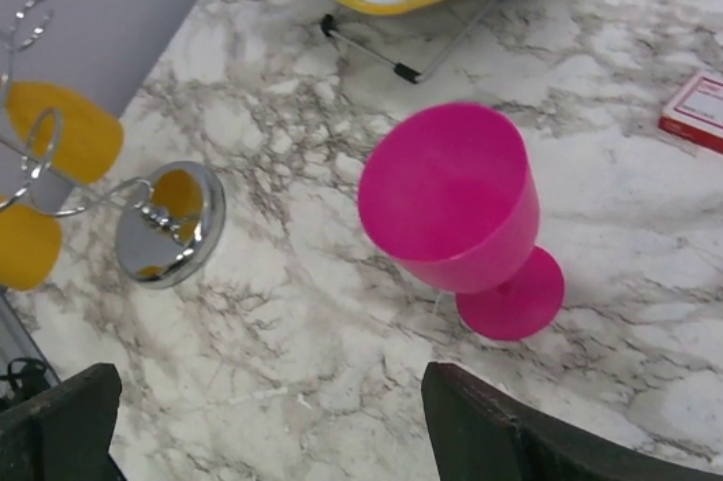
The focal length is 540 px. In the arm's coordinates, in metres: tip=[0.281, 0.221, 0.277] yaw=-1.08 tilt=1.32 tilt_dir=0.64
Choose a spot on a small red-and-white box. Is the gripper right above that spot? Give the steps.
Small red-and-white box: at (697, 112)
Going straight down, the gripper lands at: (483, 463)
Offset right in the image ≈ 0.170 m
Offset up in the image ≈ 0.204 m
Image right, in the arm's axes = (cos(yaw), sin(yaw)) = (cos(-1.08), sin(-1.08)) = (0.471, -0.882)
Image up, in the arm's axes = (-sin(yaw), cos(yaw)) = (0.882, 0.471)
Move = offset right × image right + offset up × image up = 0.170 × (0.471, -0.882) + 0.204 × (0.882, 0.471) = (0.260, -0.054) m
Goal = tip + move = (0.281, 0.221) + (0.260, -0.054) = (0.541, 0.167) m
Length of the move = √(0.260² + (-0.054)²) = 0.266 m
Lined up (within 0.02 m)? 0.266 ≥ 0.02, so no
